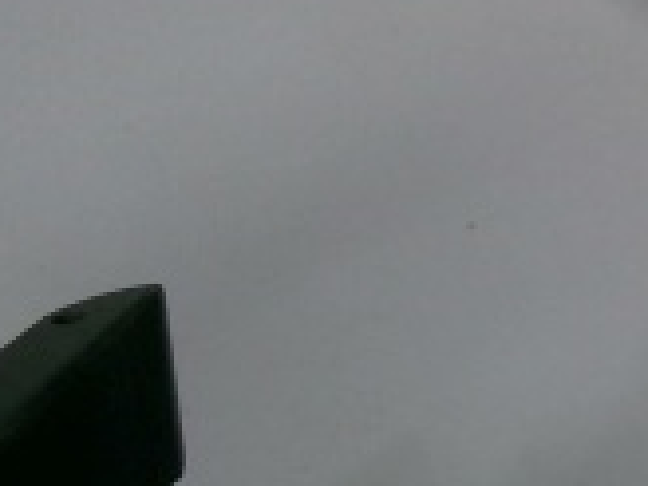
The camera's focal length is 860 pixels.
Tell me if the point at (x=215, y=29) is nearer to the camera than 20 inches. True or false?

True.

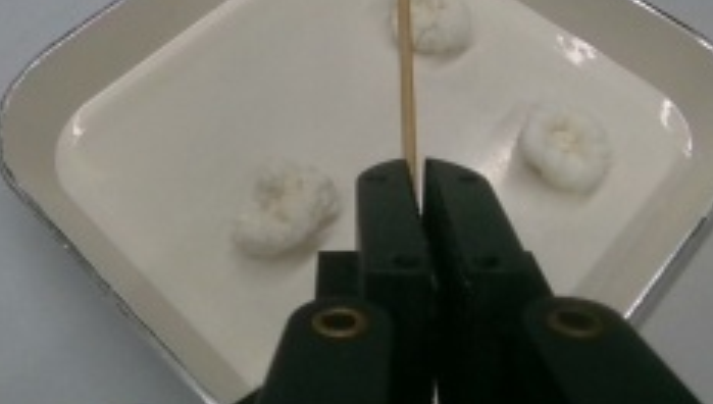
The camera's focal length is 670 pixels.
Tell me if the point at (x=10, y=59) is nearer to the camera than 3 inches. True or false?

False.

